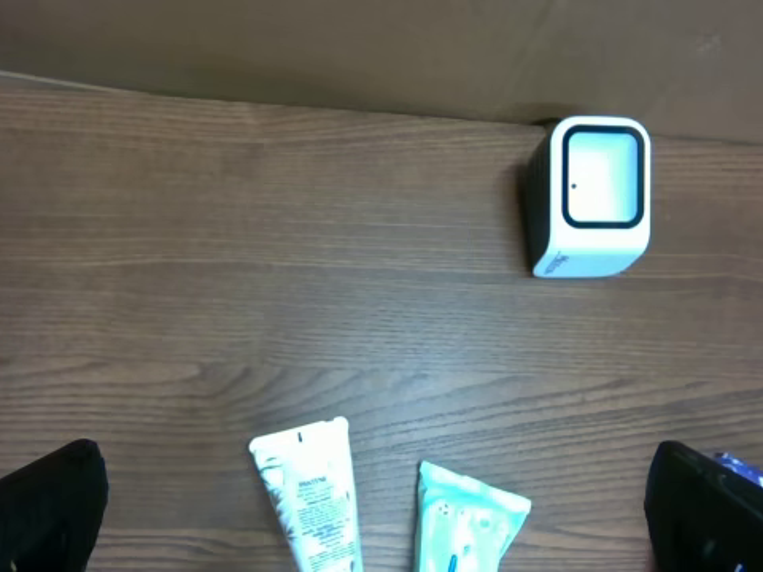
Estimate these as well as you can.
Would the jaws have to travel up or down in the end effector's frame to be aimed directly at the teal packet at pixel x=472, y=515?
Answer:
down
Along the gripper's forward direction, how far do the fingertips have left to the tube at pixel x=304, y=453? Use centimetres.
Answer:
22.1 centimetres
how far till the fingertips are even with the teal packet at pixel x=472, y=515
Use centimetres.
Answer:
20.2 centimetres
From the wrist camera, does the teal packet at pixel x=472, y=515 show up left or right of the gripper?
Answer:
right
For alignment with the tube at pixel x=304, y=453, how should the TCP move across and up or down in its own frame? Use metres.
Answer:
left by 0.046 metres and down by 0.209 metres
